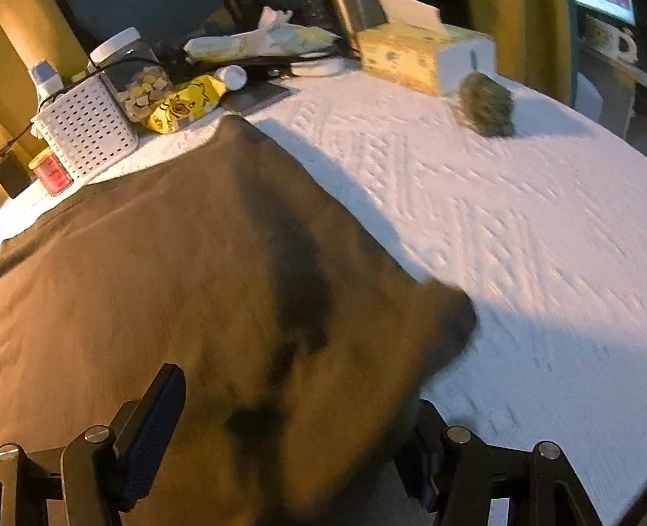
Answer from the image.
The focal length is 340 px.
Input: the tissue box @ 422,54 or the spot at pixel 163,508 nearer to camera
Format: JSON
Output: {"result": "spot at pixel 163,508"}
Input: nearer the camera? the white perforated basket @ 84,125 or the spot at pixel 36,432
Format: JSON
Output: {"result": "spot at pixel 36,432"}
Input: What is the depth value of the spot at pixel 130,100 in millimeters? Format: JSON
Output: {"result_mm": 316}
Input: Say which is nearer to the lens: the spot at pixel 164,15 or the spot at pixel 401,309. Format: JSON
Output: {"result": "spot at pixel 401,309"}
